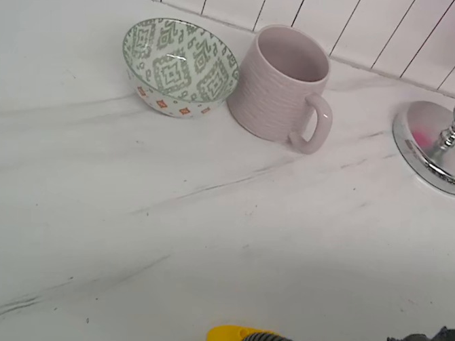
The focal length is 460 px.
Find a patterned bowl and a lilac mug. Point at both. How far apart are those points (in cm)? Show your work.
Patterned bowl: pixel (183, 67), depth ≈ 48.9 cm
Lilac mug: pixel (273, 101), depth ≈ 47.6 cm
Offset in the image plane ≈ 10.3 cm
Depth offset = 48.9 - 47.6 = 1.3 cm
Straight-line distance = √(offset in the image plane² + depth offset²) = √(10.3² + 1.3²) = 10.4 cm
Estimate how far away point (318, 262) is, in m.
0.44
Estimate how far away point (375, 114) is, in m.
0.63
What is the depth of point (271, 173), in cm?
48.7
